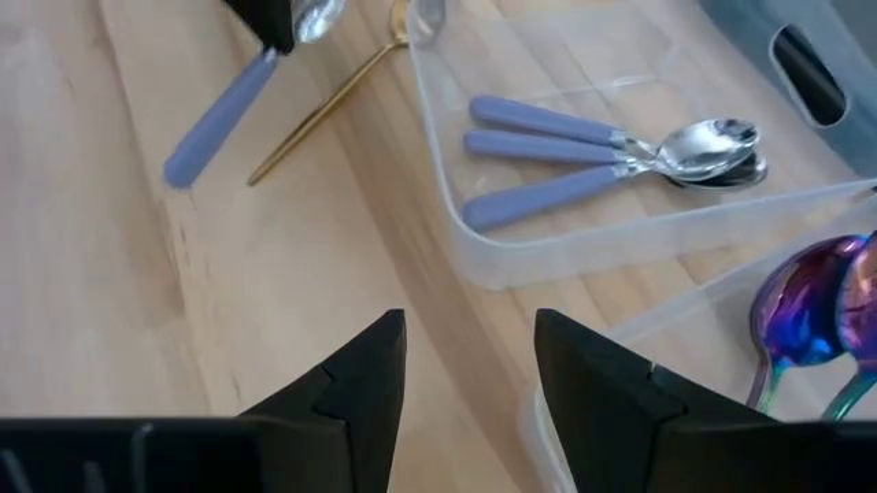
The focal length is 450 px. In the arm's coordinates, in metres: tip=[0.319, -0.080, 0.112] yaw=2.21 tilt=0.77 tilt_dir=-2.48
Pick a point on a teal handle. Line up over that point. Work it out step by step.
Teal handle: at (863, 381)
Going straight down, the gripper lands at: (460, 383)
Error right in the picture ≈ 0.163 m
Error up in the picture ≈ -0.002 m
Picture right, in the arm's axes = (cos(yaw), sin(yaw)) = (cos(2.21), sin(2.21)) = (-0.597, 0.803)
Picture up, in the arm's axes = (-sin(yaw), cos(yaw)) = (-0.803, -0.597)
Move = error right × picture right + error up × picture up = 0.163 × (-0.597, 0.803) + (-0.002) × (-0.803, -0.597) = (-0.096, 0.132) m
Goal = tip + move = (0.319, -0.080) + (-0.096, 0.132) = (0.223, 0.052) m
Distance to move = √((-0.096)² + 0.132²) = 0.163 m
Lined up before moving (within 0.02 m)? 0.163 ≥ 0.02, so no
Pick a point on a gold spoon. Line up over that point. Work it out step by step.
Gold spoon: at (318, 115)
Going straight down, the gripper lands at: (460, 383)
Error right in the picture ≈ -0.086 m
Error up in the picture ≈ 0.159 m
Picture right, in the arm's axes = (cos(yaw), sin(yaw)) = (cos(2.21), sin(2.21)) = (-0.597, 0.803)
Picture up, in the arm's axes = (-sin(yaw), cos(yaw)) = (-0.803, -0.597)
Move = error right × picture right + error up × picture up = -0.086 × (-0.597, 0.803) + 0.159 × (-0.803, -0.597) = (-0.076, -0.164) m
Goal = tip + move = (0.319, -0.080) + (-0.076, -0.164) = (0.243, -0.244) m
Distance to move = √((-0.076)² + (-0.164)²) = 0.181 m
Lined up before moving (within 0.02 m)? 0.181 ≥ 0.02, so no
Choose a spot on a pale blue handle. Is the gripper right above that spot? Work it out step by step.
Pale blue handle: at (495, 110)
Going straight down, the gripper lands at: (460, 383)
Error right in the picture ≈ 0.023 m
Error up in the picture ≈ 0.156 m
Picture right, in the arm's axes = (cos(yaw), sin(yaw)) = (cos(2.21), sin(2.21)) = (-0.597, 0.803)
Picture up, in the arm's axes = (-sin(yaw), cos(yaw)) = (-0.803, -0.597)
Move = error right × picture right + error up × picture up = 0.023 × (-0.597, 0.803) + 0.156 × (-0.803, -0.597) = (-0.139, -0.075) m
Goal = tip + move = (0.319, -0.080) + (-0.139, -0.075) = (0.180, -0.155) m
Distance to move = √((-0.139)² + (-0.075)²) = 0.158 m
Lined up (within 0.02 m)? 0.158 ≥ 0.02, so no
